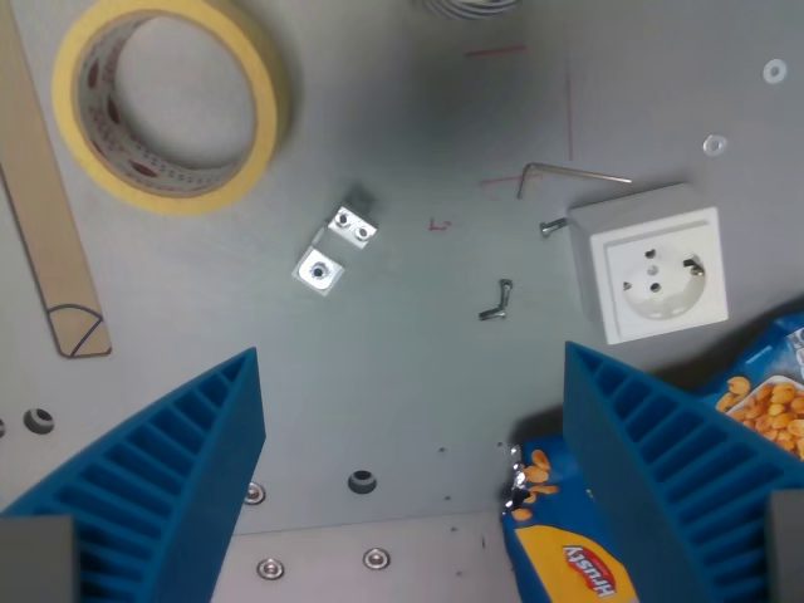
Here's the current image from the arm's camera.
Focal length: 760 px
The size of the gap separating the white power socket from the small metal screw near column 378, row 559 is 8.2 inches.
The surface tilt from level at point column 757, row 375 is 14 deg.
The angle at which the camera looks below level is 68 deg.
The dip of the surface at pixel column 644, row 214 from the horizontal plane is 84 deg.
